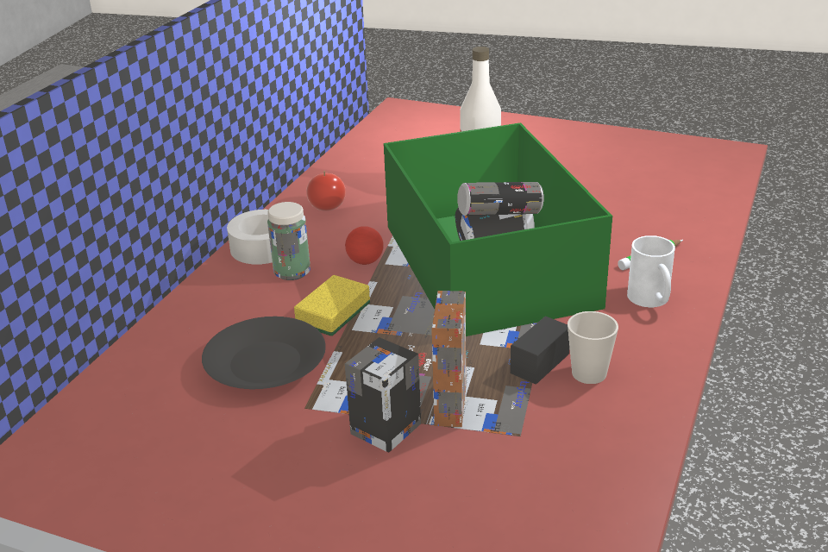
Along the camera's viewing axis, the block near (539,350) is 1.45 m out.
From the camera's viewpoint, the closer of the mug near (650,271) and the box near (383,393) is the box.
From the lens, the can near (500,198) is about 1.63 m away.
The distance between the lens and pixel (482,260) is 1.51 m.
